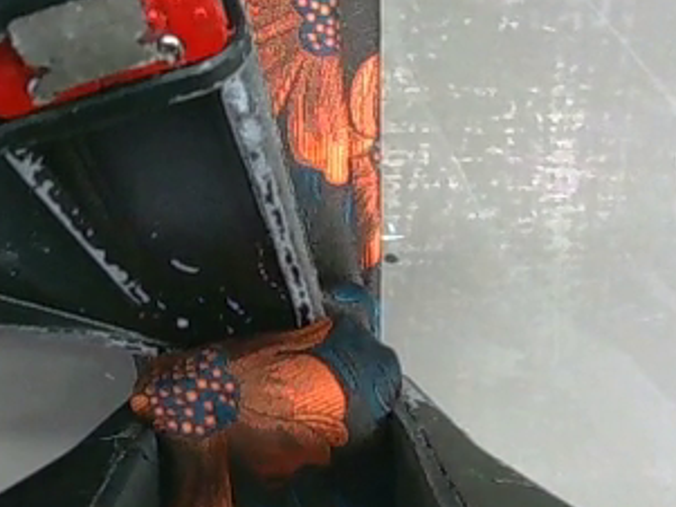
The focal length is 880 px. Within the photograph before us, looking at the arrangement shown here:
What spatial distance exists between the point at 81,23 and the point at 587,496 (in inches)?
5.73

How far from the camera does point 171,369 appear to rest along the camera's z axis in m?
0.125

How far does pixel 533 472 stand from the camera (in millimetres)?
171

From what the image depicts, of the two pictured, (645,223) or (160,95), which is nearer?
(160,95)

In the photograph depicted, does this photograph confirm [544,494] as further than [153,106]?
Yes

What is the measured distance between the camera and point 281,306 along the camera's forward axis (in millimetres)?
129

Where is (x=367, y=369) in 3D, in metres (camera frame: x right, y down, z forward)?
(0.004, 0.017, 0.130)

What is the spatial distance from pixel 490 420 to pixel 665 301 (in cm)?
3.9

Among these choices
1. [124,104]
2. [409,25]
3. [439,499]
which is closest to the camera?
[124,104]

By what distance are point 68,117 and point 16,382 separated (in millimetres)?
101

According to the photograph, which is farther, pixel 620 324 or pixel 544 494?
pixel 620 324

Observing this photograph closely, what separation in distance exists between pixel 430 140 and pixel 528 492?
75 millimetres

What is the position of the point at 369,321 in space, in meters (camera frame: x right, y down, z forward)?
(0.005, 0.011, 0.146)

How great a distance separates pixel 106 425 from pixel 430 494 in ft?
0.155

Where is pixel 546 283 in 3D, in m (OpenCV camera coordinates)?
(0.038, 0.006, 0.163)

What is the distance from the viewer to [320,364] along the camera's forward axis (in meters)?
0.127

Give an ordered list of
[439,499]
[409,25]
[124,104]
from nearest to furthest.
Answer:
[124,104], [439,499], [409,25]

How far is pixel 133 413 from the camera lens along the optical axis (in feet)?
0.398

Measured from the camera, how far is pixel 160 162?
0.343 ft

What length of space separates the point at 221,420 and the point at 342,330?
2.4 centimetres

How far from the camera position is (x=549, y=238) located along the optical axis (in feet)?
0.530

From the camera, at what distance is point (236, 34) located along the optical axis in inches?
2.78

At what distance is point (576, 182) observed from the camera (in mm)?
160
